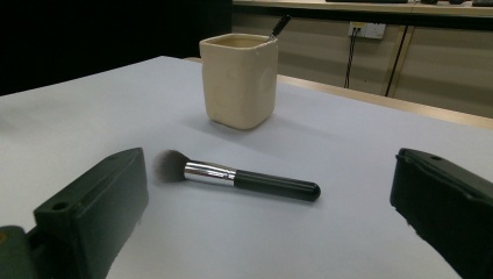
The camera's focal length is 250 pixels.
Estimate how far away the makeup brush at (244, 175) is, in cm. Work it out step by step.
Real size ≈ 16.5 cm
Opposite edges: (154, 164), (317, 185)
Size in the image = √((317 − 154)² + (185 − 164)²) = 164 px
Depth = focal length × real size ÷ size in the image = 250 × 16.5 ÷ 164 = 25.2 cm
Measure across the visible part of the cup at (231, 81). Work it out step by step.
Real size ≈ 9.8 cm
Opposite edges: (202, 81), (276, 81)
Size in the image = 276 − 202 = 74 px
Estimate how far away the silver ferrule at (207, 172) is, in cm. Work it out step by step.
Real size ≈ 4.9 cm
Opposite edges: (185, 169), (233, 177)
Size in the image = √((233 − 185)² + (177 − 169)²) = 49 px
Depth = focal length × real size ÷ size in the image = 250 × 4.9 ÷ 49 = 25.0 cm
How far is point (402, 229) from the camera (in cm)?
20.7
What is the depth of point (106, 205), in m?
0.065
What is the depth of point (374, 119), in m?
0.367
